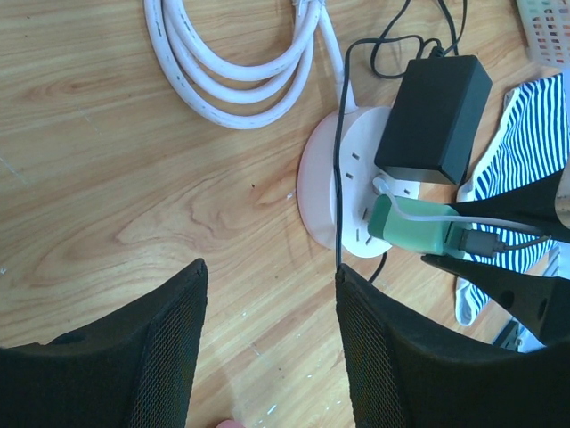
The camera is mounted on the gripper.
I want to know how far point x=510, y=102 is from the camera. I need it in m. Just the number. 0.430
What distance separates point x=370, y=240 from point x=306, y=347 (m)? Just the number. 0.093
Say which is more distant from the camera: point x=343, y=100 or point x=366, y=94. point x=366, y=94
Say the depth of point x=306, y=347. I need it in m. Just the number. 0.281
